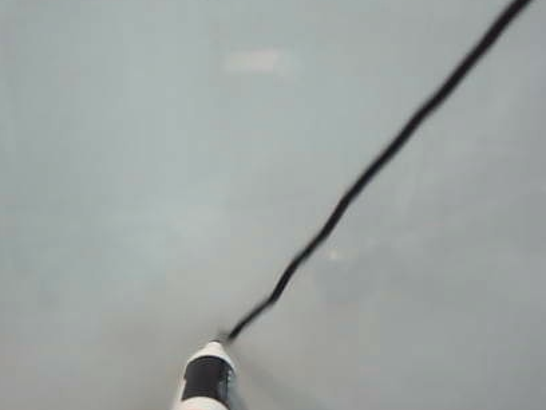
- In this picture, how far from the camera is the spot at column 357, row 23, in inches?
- Approximately 5.4 in
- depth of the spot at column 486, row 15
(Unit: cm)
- Approximately 12.2 cm
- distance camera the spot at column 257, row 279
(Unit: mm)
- Approximately 181 mm
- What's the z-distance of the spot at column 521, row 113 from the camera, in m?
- Approximately 0.125 m
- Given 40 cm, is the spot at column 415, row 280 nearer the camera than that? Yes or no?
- Yes
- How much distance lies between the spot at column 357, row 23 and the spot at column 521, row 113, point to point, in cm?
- Approximately 4.0 cm
